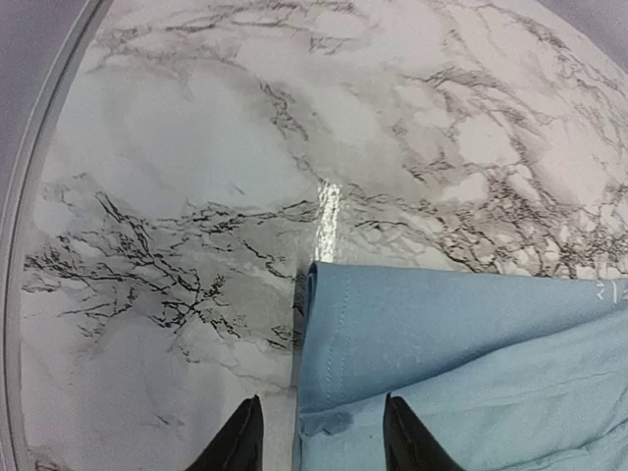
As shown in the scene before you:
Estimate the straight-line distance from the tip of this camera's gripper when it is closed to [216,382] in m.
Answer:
0.070

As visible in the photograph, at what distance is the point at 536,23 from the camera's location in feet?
0.830

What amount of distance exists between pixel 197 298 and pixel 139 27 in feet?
0.547

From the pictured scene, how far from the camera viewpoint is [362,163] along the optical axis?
17.3 cm

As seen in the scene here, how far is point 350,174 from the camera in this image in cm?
17.1

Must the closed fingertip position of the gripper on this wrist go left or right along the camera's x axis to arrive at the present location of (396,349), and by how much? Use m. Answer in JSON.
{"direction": "right", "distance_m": 0.038}

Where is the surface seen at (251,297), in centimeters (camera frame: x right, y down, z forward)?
(-3.2, 2.6, 15.0)

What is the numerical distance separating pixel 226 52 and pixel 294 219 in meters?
0.106

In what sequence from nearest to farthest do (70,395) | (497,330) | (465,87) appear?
(70,395)
(497,330)
(465,87)

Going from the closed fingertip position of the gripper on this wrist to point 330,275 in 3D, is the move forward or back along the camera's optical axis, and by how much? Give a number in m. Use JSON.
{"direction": "forward", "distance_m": 0.063}

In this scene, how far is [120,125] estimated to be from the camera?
0.474ft

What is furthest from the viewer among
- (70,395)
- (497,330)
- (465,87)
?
(465,87)

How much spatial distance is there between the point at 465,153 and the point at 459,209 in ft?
0.128

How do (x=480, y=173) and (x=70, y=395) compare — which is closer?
(x=70, y=395)

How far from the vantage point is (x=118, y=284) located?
0.136m

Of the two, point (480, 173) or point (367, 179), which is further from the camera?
point (480, 173)

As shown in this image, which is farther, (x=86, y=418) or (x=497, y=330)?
(x=497, y=330)

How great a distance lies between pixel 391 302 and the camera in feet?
0.527

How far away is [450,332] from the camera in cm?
16.6

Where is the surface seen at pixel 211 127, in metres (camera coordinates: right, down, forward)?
(-0.056, -0.059, 0.156)

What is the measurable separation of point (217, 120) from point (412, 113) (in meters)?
0.114

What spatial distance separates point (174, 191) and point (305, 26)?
13.0 centimetres

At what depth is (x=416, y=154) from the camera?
0.182 metres

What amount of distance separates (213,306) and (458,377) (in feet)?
0.451

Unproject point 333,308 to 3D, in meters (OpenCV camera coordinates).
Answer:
(0.006, 0.031, 0.155)

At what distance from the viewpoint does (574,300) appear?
191 mm

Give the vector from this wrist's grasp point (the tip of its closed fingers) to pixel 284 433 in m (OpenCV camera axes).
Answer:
(-0.019, 0.041, 0.051)
